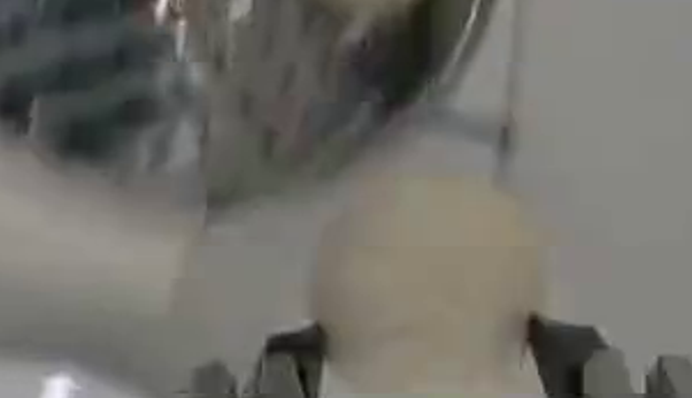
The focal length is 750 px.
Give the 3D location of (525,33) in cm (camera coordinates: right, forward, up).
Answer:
(14.9, 60.7, 13.7)

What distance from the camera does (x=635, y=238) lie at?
471 millimetres

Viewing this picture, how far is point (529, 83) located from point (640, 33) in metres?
0.105

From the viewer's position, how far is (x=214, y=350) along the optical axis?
468 mm

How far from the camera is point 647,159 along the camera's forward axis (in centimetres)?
47.7

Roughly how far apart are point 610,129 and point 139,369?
34.2 cm

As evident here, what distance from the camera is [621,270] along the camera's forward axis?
0.475 m

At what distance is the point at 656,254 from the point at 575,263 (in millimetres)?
68

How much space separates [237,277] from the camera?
0.480 meters

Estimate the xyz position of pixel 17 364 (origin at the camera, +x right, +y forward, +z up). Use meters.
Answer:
(-0.177, 0.420, -0.089)

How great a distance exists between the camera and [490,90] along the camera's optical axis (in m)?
0.578

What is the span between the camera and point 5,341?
0.418 meters

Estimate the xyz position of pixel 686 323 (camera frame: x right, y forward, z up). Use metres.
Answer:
(0.198, 0.426, -0.072)

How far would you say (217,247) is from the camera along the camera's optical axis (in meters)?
0.477

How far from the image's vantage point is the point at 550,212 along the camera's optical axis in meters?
0.550
